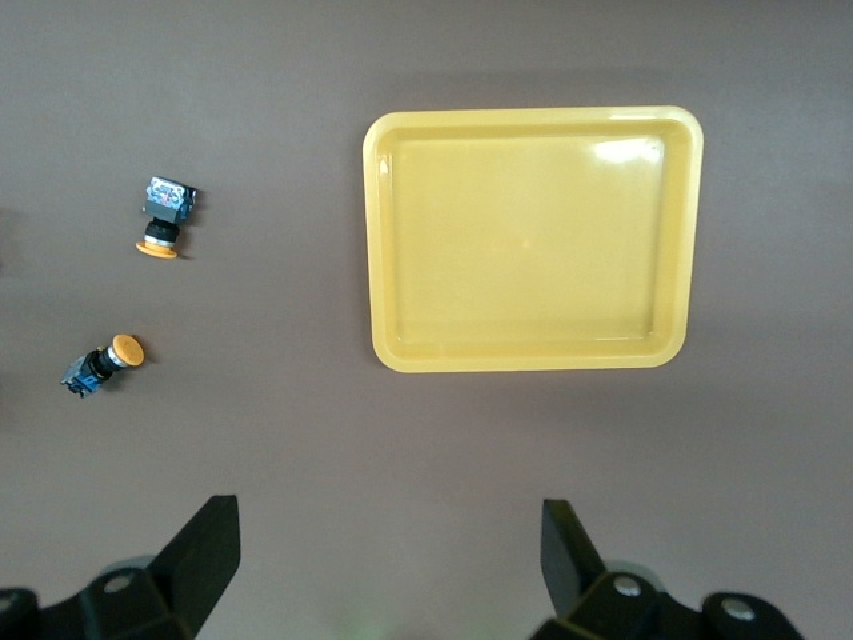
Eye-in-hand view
Would a ruler show the yellow tray located at (x=531, y=232) as wider than 0.18 m?
=> Yes.
